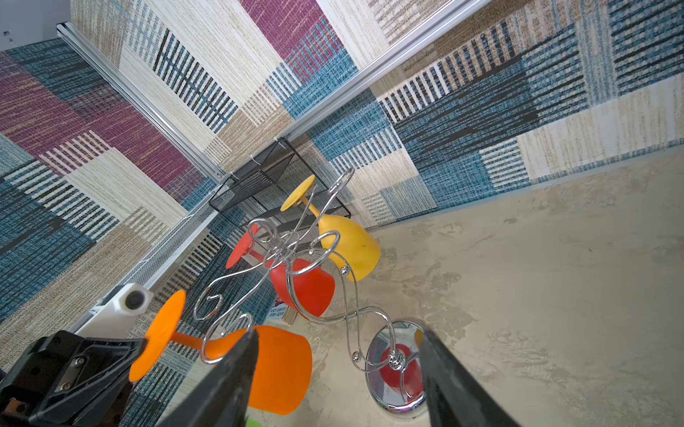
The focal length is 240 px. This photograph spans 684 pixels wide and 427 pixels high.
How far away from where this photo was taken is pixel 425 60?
46.6 cm

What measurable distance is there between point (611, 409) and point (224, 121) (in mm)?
898

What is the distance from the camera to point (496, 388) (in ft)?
1.11

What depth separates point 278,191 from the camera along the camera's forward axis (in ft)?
2.77

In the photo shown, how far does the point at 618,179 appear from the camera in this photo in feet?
1.38

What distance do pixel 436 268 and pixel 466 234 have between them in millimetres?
99

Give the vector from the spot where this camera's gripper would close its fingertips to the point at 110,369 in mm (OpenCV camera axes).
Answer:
(-216, 90, 132)

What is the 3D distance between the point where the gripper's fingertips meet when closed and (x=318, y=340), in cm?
57.3

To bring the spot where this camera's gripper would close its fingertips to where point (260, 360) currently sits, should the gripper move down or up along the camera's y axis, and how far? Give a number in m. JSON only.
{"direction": "down", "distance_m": 0.095}

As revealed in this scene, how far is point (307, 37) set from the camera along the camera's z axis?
49.0 centimetres

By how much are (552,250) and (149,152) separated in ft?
3.44

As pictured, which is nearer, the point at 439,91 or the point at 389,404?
the point at 389,404

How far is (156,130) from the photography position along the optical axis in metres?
0.79

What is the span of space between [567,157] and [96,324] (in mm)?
800

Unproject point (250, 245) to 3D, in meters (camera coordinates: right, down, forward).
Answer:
(-0.129, 0.046, 0.354)

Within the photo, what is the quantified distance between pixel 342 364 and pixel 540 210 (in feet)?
1.63

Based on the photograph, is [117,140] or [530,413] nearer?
[530,413]

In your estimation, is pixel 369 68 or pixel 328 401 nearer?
pixel 369 68

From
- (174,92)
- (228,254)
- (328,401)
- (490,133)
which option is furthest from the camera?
(228,254)

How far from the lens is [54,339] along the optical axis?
0.760 ft

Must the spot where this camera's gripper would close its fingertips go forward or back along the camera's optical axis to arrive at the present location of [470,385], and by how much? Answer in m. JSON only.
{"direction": "back", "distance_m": 0.028}

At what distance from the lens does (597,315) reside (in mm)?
323

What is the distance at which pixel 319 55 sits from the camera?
0.51 metres

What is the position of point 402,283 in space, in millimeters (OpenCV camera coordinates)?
(150, 155, 560)

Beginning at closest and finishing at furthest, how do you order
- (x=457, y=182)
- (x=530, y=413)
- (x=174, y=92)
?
(x=530, y=413) < (x=457, y=182) < (x=174, y=92)

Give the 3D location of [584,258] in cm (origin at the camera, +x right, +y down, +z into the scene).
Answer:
(38.3, 6.9, 37.4)

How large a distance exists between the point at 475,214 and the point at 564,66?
292mm
